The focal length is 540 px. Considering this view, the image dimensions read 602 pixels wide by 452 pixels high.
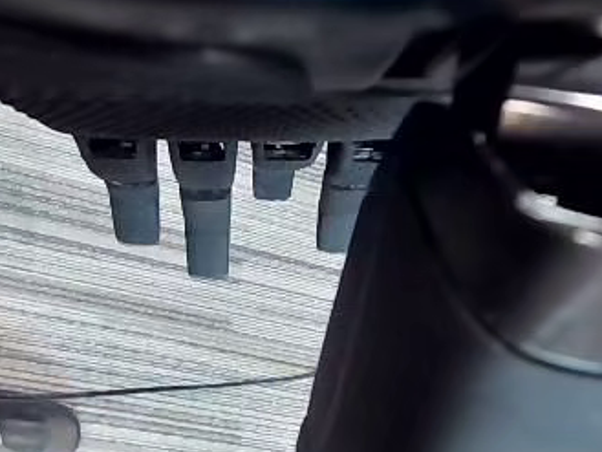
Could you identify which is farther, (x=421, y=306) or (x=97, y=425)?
(x=97, y=425)

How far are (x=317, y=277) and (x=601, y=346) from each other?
0.624 metres

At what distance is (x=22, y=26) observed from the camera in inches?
2.04

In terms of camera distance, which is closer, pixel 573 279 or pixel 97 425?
pixel 573 279

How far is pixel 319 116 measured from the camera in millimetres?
71

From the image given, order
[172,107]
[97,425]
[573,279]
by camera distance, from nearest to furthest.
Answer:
[573,279] → [172,107] → [97,425]

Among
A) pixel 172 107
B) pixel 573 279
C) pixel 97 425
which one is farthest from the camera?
pixel 97 425

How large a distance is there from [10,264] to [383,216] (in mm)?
580

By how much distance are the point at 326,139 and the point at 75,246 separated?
55.0cm

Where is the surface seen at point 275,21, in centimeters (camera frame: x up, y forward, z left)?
(1.9, 5.1, 0.3)

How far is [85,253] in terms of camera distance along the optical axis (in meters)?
0.575

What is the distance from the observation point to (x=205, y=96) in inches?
2.56

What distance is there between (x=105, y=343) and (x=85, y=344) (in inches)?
0.83

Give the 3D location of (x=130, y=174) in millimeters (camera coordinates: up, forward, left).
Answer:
(13, 132, 43)

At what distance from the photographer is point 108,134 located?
0.258 feet

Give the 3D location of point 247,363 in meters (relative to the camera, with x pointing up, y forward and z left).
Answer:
(-0.160, 0.625, 0.063)

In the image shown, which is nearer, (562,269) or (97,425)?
(562,269)

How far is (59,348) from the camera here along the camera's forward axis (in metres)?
0.554

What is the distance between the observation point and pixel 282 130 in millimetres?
77

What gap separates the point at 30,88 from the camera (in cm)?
6.2

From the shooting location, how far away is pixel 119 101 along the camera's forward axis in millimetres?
67

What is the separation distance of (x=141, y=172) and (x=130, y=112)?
6.5 cm

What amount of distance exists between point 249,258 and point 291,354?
12.4 cm
